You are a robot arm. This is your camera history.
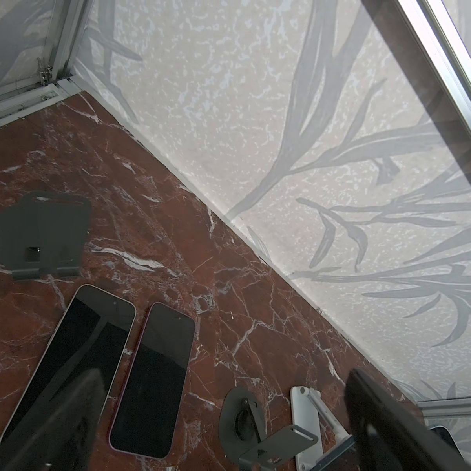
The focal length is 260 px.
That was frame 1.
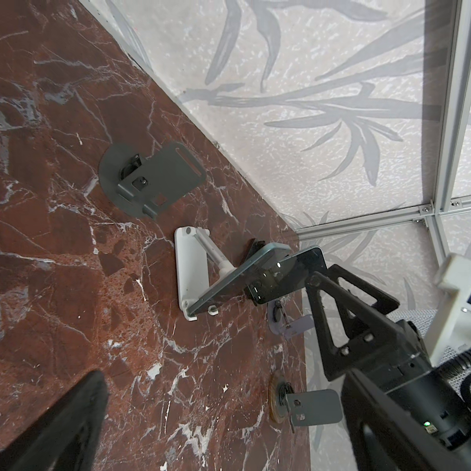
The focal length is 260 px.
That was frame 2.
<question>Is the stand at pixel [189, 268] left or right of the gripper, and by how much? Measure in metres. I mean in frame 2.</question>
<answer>0.047 to the left</answer>
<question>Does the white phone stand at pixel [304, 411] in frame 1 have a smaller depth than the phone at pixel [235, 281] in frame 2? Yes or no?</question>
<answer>No.</answer>
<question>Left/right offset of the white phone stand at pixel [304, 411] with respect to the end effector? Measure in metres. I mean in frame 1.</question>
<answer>0.135 to the right</answer>
